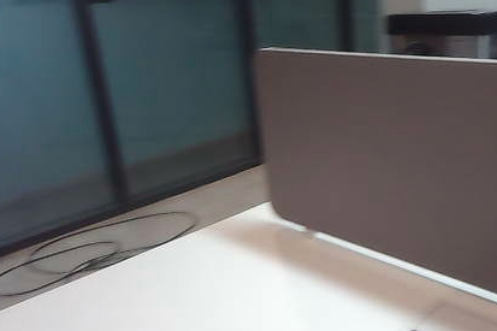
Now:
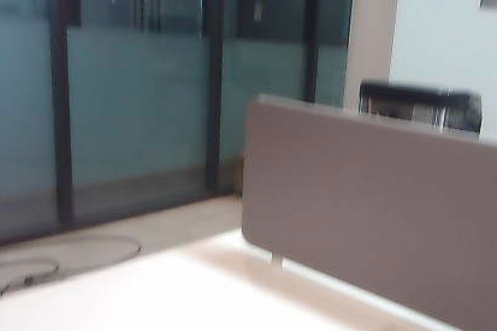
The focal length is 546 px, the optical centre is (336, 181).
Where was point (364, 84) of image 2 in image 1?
[389, 19]
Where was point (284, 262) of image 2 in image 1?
[317, 233]
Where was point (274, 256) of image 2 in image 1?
[307, 228]
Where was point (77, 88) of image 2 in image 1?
[113, 67]
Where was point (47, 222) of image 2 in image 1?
[104, 203]
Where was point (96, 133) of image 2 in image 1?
[139, 110]
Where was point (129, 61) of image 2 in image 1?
[160, 33]
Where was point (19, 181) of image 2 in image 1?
[72, 167]
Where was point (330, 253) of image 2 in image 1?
[364, 220]
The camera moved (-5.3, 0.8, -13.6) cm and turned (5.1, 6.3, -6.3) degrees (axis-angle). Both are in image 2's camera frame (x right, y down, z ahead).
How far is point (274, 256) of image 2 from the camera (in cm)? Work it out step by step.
Same point in image 1: (307, 228)
Lens distortion: small
With the camera's turn undone = (307, 228) rotated by (-5.1, -6.3, 6.3) degrees = (238, 271)
Parallax in x = 238 - 274 = -36 px
Pixels from centre = 238 - 336 = -98 px
Depth = (focal length * move right - pixels from centre * move ahead) / parallax = (546 * (-5.3) - (-98) * (-13.6)) / (-36) = (-2893.8 - 1332.8) / (-36) = -4226.6 / (-36) = 117.4 cm
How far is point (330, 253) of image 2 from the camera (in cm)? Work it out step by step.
Same point in image 1: (364, 220)
Lens distortion: small
With the camera's turn undone = (364, 220) rotated by (-5.1, -6.3, 6.3) degrees = (297, 269)
Parallax in x = 297 - 330 = -33 px
Pixels from centre = 297 - 336 = -39 px
Depth = (focal length * move right - pixels from centre * move ahead) / parallax = (546 * (-5.3) - (-39) * (-13.6)) / (-33) = (-2893.8 - 530.4) / (-33) = -3424.2 / (-33) = 103.8 cm
